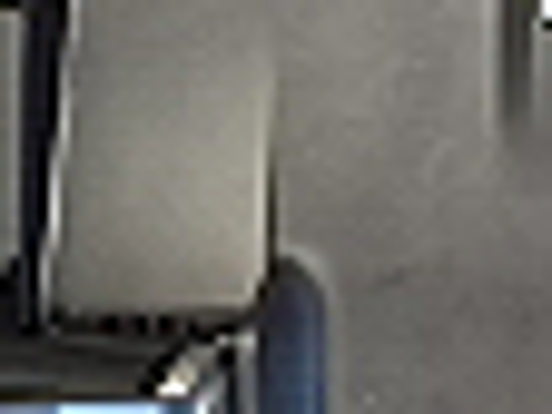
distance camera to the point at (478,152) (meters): 0.490
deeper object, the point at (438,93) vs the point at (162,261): point at (162,261)
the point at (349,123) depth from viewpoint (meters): 0.516
